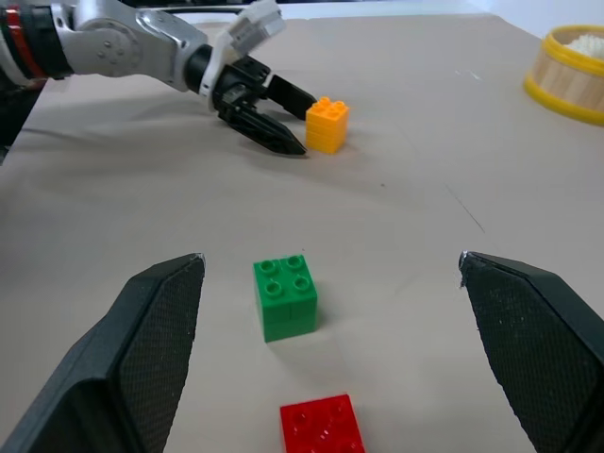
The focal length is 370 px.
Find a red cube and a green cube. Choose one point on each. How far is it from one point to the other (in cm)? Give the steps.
Red cube: at (322, 425), depth ≈ 16.0 cm
Green cube: at (286, 292), depth ≈ 21.0 cm
Difference in the image plane ≈ 5.2 cm
Depth difference = 21.0 - 16.0 = 5.0 cm
Total distance = sqrt(difference in the image plane^2 + depth difference^2) = sqrt(5.2^2 + 5.0^2) = 7.2 cm
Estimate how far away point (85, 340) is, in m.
0.063
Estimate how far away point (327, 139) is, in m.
0.363
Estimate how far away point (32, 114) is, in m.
0.401
